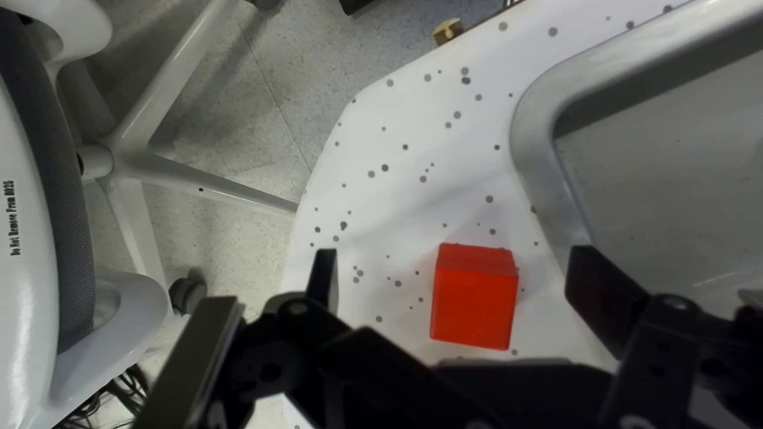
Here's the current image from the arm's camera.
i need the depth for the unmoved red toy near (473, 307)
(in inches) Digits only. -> 6
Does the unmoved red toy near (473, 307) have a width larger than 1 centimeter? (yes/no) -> yes
